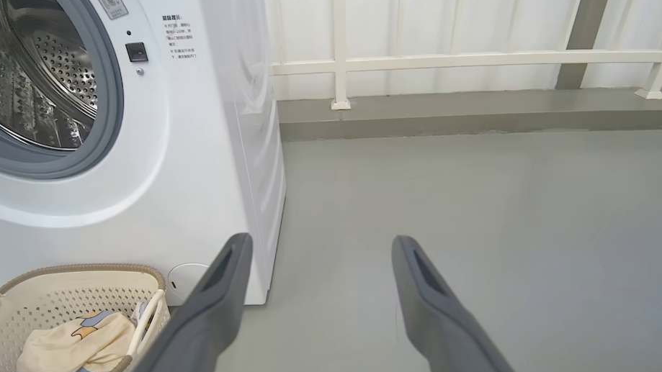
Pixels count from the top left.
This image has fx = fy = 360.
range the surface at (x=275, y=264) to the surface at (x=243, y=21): 0.457 meters.
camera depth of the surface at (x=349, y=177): 1.012 meters.
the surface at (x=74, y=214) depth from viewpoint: 0.514 meters.
